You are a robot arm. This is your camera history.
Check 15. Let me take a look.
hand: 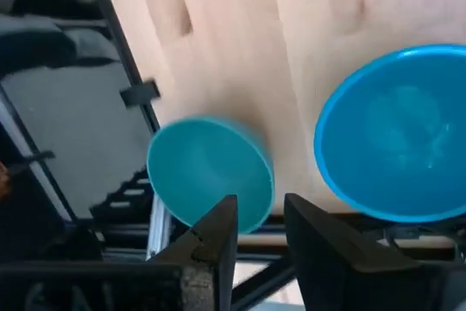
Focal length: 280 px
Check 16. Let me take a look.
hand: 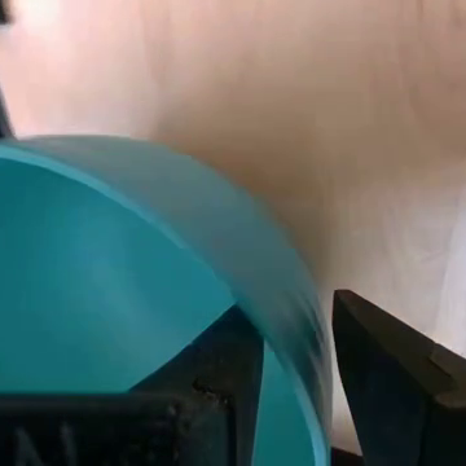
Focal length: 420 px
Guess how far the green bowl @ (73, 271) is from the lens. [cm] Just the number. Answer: 17.5
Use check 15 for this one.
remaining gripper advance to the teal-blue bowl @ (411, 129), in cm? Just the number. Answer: 16.8
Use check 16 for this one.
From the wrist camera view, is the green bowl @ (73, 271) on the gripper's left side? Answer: yes
